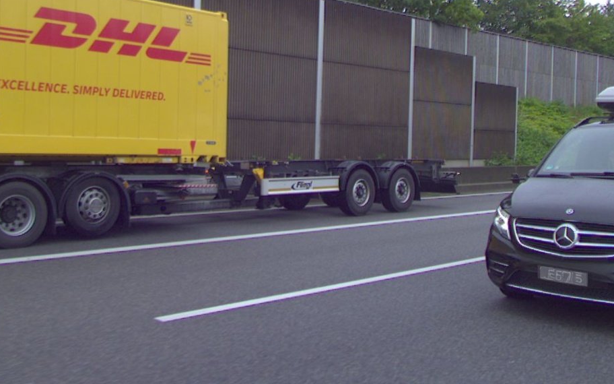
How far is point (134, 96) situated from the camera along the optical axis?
11.0 metres

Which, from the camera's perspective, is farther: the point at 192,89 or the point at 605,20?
the point at 605,20

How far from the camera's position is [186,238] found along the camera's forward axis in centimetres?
1084

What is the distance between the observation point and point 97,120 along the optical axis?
10540mm

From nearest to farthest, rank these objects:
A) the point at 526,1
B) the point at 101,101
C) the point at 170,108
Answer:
the point at 101,101, the point at 170,108, the point at 526,1

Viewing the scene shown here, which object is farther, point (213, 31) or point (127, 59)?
point (213, 31)

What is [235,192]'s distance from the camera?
14.7 m

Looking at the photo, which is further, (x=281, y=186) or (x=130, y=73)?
(x=281, y=186)

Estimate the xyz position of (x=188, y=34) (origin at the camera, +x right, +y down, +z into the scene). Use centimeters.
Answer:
(-214, -272, 1171)

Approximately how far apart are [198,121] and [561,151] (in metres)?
6.47

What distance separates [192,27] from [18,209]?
14.2 ft

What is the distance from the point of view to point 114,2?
34.7ft

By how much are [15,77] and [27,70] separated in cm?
23

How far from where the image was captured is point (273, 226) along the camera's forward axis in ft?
42.6

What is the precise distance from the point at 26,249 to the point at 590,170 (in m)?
7.37

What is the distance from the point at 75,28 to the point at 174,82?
6.62 feet

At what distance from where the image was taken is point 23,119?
9.64 meters

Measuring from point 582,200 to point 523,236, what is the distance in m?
0.62

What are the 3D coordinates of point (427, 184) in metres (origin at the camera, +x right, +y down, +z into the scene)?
(3.38, -0.21, 19.48)

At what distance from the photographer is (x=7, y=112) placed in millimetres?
9469

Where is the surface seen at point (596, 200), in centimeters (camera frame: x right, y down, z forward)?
(251, 6, 607)

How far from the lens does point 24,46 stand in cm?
957

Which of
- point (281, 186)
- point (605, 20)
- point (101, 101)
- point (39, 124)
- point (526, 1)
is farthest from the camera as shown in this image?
point (605, 20)
